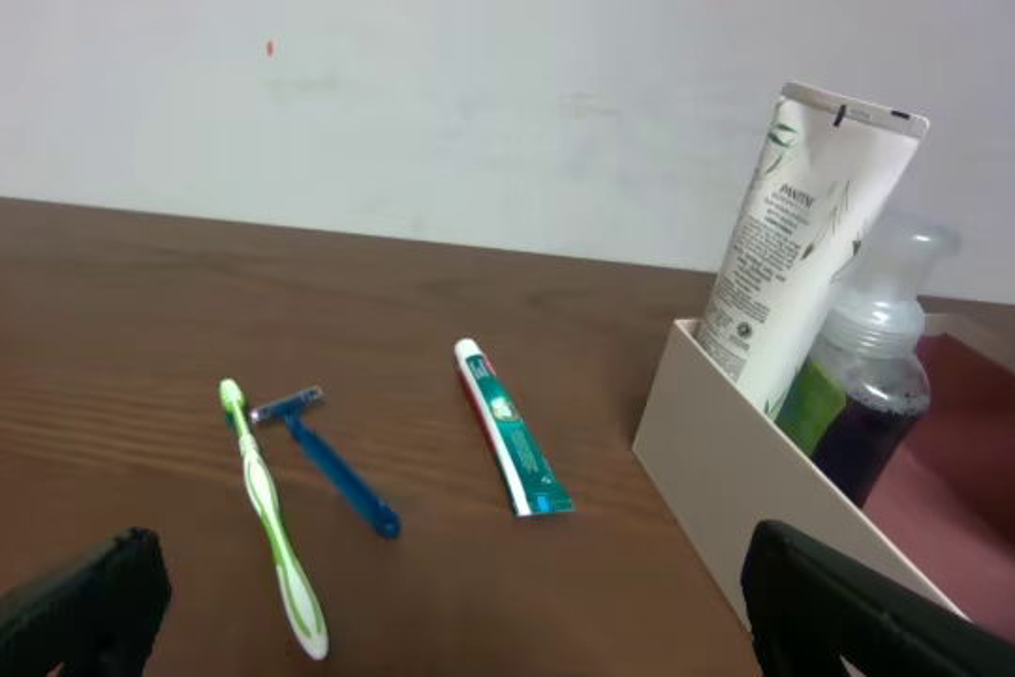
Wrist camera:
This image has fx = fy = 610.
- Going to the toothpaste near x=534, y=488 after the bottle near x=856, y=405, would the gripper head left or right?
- Left.
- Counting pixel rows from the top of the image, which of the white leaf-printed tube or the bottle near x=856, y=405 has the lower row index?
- The white leaf-printed tube.
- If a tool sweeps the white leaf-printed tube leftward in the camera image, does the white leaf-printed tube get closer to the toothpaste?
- Yes.
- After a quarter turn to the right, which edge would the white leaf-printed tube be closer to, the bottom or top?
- Bottom.
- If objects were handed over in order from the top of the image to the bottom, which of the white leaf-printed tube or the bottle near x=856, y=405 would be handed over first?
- The white leaf-printed tube.
